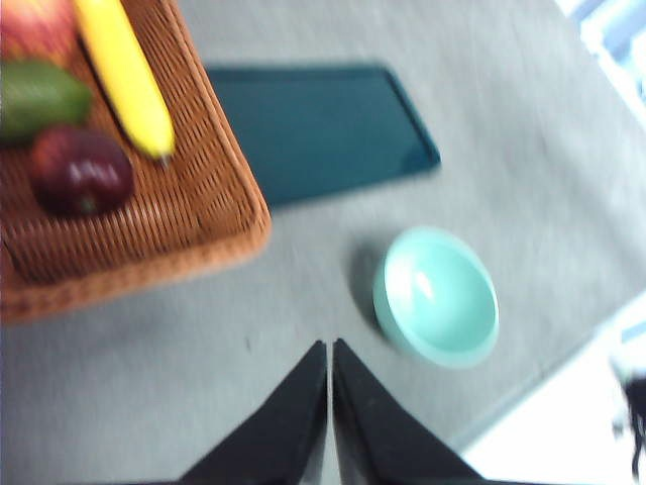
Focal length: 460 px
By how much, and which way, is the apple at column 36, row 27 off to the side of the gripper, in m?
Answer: Left: 0.20m.
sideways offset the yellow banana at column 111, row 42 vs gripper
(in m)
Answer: Left: 0.17m.
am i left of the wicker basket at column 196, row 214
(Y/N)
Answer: N.
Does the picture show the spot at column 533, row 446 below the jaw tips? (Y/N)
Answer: Y.
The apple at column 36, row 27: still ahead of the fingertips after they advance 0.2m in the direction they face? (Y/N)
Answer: Y.
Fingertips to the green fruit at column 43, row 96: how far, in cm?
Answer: 29cm.
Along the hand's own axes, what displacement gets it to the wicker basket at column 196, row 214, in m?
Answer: Left: 0.11m, down: 0.04m, forward: 0.25m.
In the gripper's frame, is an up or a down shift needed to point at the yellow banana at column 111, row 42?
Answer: Up.
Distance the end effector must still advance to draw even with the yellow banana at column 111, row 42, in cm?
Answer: 28cm.
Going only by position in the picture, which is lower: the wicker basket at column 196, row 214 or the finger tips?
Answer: The finger tips.
